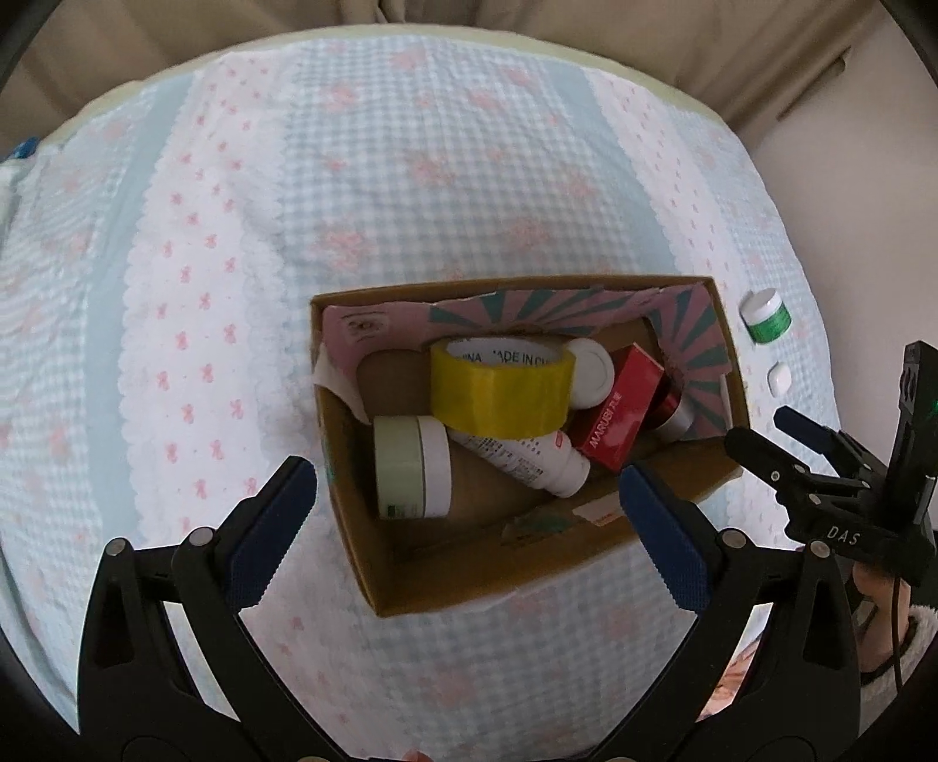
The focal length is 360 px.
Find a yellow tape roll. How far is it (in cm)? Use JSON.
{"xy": [499, 387], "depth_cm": 19.9}
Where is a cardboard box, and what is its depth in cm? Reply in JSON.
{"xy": [425, 564], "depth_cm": 20.6}
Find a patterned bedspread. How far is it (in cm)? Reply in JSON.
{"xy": [167, 244], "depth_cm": 23.4}
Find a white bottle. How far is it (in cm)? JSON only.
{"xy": [549, 464], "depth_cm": 23.6}
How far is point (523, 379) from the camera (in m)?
0.20
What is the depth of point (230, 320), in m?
0.24
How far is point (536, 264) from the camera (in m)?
0.32
